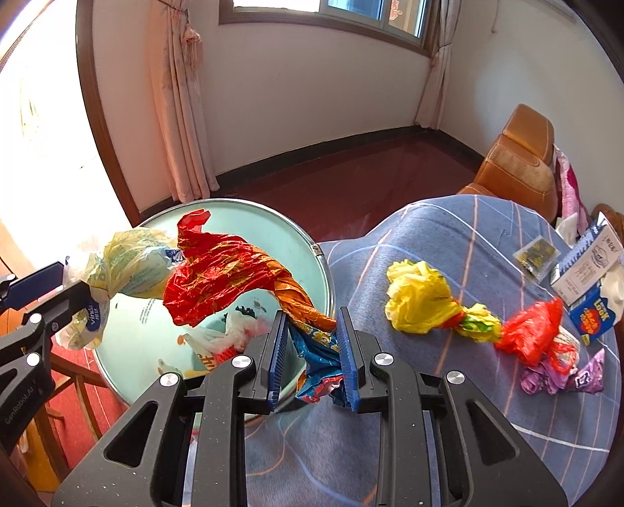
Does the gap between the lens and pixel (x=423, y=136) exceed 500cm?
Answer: No.
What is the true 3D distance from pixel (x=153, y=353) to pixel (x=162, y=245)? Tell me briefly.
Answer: 17.3cm
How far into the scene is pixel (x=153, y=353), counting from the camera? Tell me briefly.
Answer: It's about 22.7cm away.
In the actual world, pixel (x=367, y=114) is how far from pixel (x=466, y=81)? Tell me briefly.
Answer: Just about 122.0cm.
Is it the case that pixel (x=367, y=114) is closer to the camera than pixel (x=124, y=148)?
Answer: No.
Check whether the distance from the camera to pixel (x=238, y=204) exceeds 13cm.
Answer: Yes.
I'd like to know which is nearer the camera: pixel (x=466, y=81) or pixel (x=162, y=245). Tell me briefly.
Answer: Closer: pixel (x=162, y=245)
